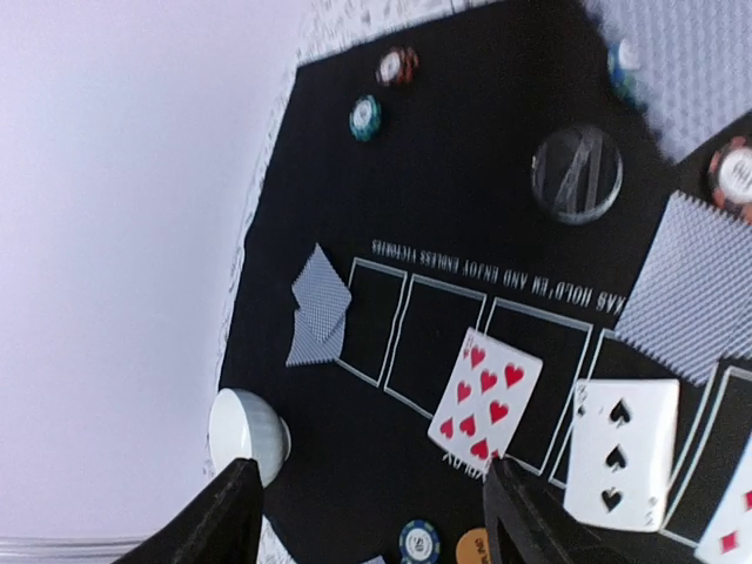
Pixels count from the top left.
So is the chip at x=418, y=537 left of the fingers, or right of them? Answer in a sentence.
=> Measured against the claw, the chip at x=418, y=537 lies right.
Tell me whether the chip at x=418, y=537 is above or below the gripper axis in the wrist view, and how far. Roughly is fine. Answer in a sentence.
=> For the arm to point straight at the chip at x=418, y=537, its up/down shift in the gripper's own frame is 20 centimeters down.
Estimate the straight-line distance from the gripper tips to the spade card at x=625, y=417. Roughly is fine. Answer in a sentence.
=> The gap between the jaw tips and the spade card at x=625, y=417 is about 16 centimeters.
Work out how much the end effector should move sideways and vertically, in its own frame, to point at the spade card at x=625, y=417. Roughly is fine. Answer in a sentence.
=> In gripper coordinates, pointing the fingers straight at the spade card at x=625, y=417 calls for a shift of 14 centimeters right and 6 centimeters down.
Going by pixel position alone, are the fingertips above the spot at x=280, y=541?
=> Yes.
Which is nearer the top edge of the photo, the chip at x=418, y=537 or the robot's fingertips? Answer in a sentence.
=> The robot's fingertips are nearer the top of the photo than the chip at x=418, y=537.
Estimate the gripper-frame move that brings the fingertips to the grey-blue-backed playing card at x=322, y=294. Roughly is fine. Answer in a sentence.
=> The fingertips will meet the grey-blue-backed playing card at x=322, y=294 after a gripper-frame move of 5 centimeters left, 10 centimeters down and 28 centimeters forward.
